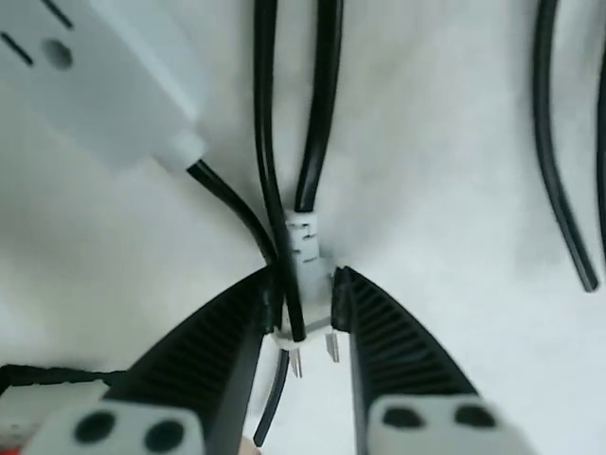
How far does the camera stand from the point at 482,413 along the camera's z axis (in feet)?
0.243

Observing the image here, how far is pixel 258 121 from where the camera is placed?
9.3cm

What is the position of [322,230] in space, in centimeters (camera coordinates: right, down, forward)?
(0.2, 0.1, 10.9)

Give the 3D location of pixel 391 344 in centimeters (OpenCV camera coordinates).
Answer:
(1.7, 2.6, 9.5)

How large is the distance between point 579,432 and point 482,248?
0.088 meters

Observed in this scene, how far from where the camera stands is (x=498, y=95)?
8.5cm

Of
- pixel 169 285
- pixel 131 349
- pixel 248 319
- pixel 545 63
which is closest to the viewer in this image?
pixel 545 63

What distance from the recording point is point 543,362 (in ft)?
0.414

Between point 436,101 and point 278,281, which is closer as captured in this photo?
point 436,101

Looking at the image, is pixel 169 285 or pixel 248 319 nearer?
pixel 248 319

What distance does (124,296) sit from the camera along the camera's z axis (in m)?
0.133

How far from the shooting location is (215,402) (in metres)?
0.083

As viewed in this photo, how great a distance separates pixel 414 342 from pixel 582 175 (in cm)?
5.1

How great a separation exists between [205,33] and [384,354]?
0.076m

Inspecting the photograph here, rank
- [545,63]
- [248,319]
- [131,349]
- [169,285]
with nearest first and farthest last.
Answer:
[545,63]
[248,319]
[169,285]
[131,349]

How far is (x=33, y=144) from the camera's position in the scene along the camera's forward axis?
0.345 feet

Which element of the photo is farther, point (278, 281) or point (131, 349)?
point (131, 349)

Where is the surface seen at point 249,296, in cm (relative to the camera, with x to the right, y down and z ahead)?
(-1.7, 1.8, 11.0)

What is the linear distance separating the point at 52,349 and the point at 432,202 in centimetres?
14.2

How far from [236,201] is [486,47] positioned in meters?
0.063

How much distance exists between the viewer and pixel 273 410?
0.156 meters

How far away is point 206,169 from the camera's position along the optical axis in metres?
0.100

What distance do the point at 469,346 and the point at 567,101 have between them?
0.241 ft
